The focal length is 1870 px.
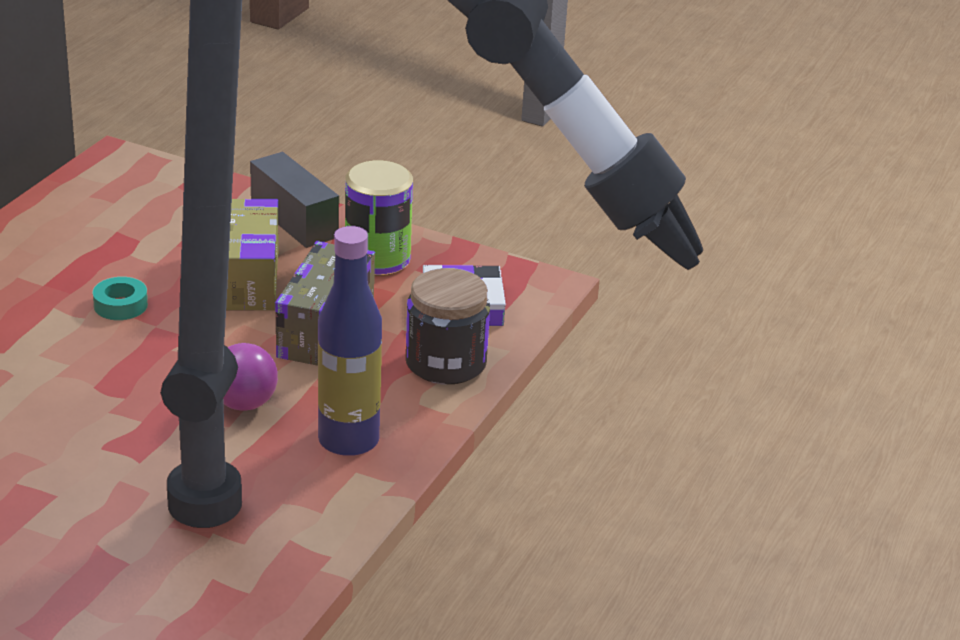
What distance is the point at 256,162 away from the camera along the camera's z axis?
216.4 centimetres

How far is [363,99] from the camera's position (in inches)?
149.14

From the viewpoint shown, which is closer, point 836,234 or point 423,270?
point 423,270

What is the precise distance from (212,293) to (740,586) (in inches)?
49.31

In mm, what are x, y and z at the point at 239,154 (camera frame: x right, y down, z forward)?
(-460, -317, 3572)

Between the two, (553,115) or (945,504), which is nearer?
(553,115)

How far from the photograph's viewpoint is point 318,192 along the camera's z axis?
2113mm

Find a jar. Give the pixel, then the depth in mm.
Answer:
(447, 326), 1863 mm

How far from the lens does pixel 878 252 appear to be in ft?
11.098

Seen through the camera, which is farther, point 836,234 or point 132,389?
point 836,234

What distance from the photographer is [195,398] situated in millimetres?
1625

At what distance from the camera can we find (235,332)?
1.970 m

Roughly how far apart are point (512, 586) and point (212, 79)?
1282mm

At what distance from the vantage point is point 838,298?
3246mm

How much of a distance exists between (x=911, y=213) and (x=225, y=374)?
2.148 meters

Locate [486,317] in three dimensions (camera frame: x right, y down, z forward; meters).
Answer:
(0.007, -0.003, 1.887)

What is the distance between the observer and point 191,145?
149.8cm

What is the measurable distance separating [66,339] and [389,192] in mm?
375

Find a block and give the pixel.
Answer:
(296,198)
